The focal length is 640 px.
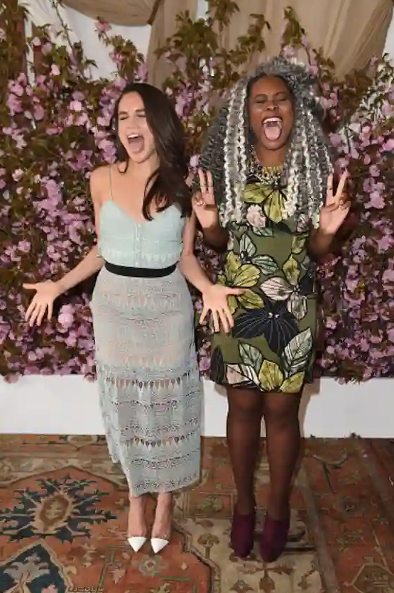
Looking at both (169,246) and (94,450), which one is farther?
(94,450)

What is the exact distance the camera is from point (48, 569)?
212cm

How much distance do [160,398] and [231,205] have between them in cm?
65

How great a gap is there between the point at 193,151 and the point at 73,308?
34.0 inches

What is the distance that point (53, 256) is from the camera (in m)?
2.73

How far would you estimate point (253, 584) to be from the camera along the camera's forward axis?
2061 millimetres

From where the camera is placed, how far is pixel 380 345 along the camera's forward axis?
2892mm

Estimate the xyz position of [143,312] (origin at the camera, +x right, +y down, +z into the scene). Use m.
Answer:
(-0.17, 0.05, 1.97)

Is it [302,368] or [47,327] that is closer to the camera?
[302,368]

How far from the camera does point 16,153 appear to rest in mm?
2666

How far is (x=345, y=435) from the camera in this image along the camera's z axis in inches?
117

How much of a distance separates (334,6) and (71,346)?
72.4 inches

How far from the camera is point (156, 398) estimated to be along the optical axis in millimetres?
2044

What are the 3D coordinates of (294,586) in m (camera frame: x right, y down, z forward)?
(0.32, 0.93, 2.05)

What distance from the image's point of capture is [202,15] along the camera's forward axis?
2825 millimetres

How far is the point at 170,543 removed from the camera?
224 centimetres

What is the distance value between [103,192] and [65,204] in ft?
2.54

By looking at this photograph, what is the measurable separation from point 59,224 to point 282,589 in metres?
1.68

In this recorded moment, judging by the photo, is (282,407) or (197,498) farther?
(197,498)

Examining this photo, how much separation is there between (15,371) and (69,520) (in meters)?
0.84

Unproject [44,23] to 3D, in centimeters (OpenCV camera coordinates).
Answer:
(-64, -114, 264)
